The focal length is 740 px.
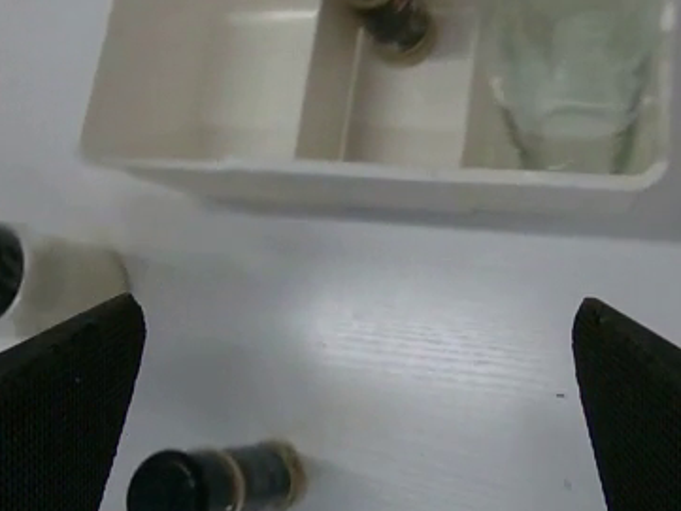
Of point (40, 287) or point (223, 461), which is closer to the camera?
point (223, 461)

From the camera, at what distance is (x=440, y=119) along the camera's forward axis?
0.419 m

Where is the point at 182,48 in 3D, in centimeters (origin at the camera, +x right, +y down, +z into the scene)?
(-9.8, -12.9, 46.0)

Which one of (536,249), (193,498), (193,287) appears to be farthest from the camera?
(193,287)

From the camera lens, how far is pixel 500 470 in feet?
1.233

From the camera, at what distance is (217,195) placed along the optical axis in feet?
1.474

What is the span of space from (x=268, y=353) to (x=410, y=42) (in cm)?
19.5

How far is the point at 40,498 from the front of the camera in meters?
0.110

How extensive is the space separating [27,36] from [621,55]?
18.61 inches

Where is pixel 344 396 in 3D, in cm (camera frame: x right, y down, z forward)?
(0.3, 7.8, 41.4)

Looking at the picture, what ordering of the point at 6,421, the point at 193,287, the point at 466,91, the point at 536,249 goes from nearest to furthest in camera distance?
the point at 6,421
the point at 536,249
the point at 466,91
the point at 193,287

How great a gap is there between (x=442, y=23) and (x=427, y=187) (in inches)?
5.63

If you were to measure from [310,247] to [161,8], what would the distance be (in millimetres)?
167

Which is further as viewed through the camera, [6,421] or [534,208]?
[534,208]

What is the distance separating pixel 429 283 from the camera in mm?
407

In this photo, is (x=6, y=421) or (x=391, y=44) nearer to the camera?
(x=6, y=421)

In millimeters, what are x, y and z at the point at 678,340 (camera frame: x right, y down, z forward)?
(165, 42, 354)

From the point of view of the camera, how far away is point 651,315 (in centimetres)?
36.1

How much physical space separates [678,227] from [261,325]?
0.776 ft

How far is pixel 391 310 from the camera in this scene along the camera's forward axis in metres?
0.413

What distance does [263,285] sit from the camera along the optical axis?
0.446 meters

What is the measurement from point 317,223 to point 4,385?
1.122 feet

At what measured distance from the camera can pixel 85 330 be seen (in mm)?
127
